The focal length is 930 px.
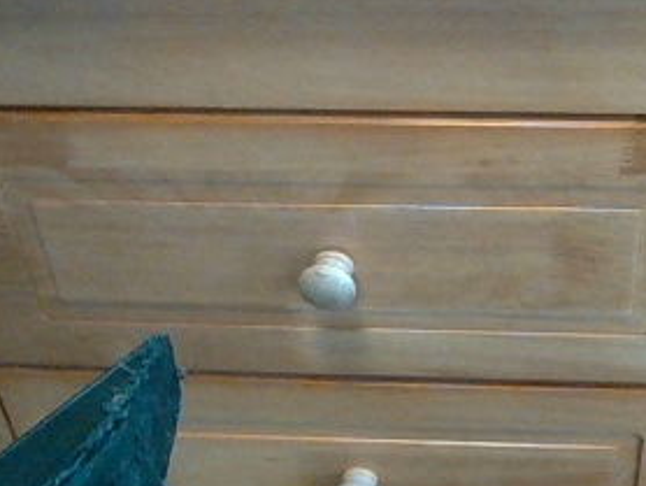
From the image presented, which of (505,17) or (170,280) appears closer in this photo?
(505,17)

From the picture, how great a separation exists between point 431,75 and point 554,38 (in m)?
0.051

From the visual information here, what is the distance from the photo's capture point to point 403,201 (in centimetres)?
39.9

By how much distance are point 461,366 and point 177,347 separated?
0.139m

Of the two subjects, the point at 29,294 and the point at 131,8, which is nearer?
the point at 131,8

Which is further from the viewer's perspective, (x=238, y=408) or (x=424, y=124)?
(x=238, y=408)

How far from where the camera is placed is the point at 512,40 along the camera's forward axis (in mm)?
346

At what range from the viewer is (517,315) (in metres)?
0.427

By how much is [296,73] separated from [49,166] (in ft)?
0.399

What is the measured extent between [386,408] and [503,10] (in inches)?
8.77

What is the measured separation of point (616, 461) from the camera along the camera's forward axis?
1.568ft

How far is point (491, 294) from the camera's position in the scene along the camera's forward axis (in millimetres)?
421

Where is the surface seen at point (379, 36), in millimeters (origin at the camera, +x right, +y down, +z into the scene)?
(22, -80, 355)

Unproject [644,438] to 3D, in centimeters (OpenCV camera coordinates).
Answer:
(16.4, 10.0, 46.3)

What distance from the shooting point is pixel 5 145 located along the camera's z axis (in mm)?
418

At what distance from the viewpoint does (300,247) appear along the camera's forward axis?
0.424 metres

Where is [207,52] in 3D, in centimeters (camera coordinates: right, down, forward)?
(-4.5, -7.6, 37.4)

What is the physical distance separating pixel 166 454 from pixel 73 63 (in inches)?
12.35

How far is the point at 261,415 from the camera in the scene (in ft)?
1.628

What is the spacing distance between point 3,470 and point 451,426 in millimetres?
415

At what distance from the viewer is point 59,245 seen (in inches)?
17.61
